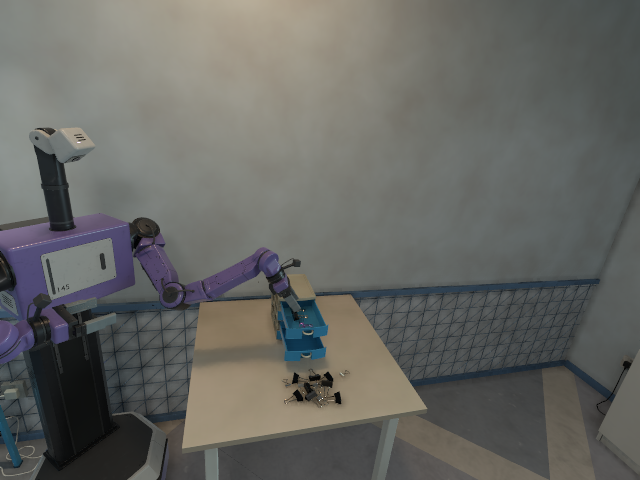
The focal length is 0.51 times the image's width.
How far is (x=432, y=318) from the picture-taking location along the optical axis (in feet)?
7.051

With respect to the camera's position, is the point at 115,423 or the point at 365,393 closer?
the point at 365,393

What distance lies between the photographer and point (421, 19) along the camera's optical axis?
1492mm

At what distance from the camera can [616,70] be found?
184.4 centimetres

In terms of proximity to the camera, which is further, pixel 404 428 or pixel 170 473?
pixel 404 428

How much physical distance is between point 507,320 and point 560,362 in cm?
76.7

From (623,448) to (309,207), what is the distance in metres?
2.194

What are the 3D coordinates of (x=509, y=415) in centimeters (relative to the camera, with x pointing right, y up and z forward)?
(120.4, -111.5, 214.4)

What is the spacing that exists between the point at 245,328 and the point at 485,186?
4.900 ft

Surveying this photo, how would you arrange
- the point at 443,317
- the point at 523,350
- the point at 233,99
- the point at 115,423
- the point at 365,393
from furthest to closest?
the point at 523,350
the point at 443,317
the point at 115,423
the point at 233,99
the point at 365,393

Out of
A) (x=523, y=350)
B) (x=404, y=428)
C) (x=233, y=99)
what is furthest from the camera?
(x=523, y=350)

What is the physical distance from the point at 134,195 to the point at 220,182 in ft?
1.188

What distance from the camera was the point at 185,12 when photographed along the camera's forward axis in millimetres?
1269

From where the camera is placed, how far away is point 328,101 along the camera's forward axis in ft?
4.974

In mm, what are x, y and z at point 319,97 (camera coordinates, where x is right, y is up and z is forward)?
(-2, 633, 1500)

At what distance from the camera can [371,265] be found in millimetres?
1890

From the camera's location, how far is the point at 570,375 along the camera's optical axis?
2.561 metres

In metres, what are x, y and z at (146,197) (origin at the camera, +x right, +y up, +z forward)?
(-0.753, 0.185, 1.465)

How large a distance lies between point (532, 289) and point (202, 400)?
217.2cm

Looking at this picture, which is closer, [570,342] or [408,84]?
[408,84]

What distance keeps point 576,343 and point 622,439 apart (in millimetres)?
813

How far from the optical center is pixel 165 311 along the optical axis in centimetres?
167.2

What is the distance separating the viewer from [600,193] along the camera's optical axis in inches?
84.18
